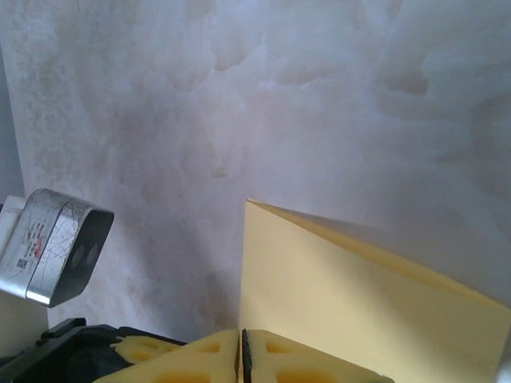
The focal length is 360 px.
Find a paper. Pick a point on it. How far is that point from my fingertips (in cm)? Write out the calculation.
Where the fingertips would meet: at (244, 346), depth: about 9.3 cm
Paper: at (318, 288), depth: about 12.5 cm
Forward = object depth - fingertip depth = 12.5 - 9.3 = 3.2 cm
Right of the fingertips: about 2.6 cm
Down from the fingertips: about -0.8 cm
Straight-line distance = sqrt(forward^2 + right^2 + down^2) = sqrt(3.2^2 + 2.6^2 + (-0.8)^2) = 4.2 cm
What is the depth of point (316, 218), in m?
0.121
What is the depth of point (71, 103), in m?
0.298
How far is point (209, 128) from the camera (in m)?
0.158
